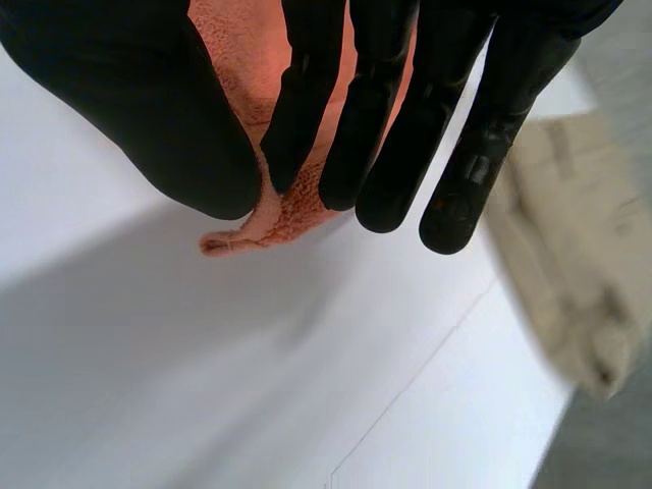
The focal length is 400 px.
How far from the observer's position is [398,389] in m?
0.260

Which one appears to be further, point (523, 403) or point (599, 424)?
point (599, 424)

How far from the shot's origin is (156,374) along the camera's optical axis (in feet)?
0.625

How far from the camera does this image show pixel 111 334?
185mm

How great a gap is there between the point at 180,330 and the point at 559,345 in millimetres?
305

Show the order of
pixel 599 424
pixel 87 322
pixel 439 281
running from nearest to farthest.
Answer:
pixel 87 322 → pixel 439 281 → pixel 599 424

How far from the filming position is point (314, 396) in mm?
228

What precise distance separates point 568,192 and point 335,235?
21.1 centimetres

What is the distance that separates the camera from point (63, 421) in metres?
0.171

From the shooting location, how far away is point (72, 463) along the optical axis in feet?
0.557

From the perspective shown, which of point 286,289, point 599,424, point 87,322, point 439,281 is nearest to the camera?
point 87,322

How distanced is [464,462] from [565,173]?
0.794 ft

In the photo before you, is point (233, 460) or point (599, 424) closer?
point (233, 460)

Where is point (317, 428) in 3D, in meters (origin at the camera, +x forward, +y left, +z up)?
(0.225, 0.003, -0.105)

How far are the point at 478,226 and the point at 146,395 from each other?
28.2cm

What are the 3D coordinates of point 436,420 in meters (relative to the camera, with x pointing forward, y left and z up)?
(0.271, -0.077, -0.121)

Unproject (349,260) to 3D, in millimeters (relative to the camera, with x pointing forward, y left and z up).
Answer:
(267, -18, -13)

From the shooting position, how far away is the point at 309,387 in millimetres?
228

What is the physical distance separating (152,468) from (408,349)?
0.166 m

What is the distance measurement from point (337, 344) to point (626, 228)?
0.307 meters

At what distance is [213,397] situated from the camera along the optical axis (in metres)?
0.201

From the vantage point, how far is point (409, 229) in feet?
0.997

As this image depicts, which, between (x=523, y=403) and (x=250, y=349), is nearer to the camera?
(x=250, y=349)
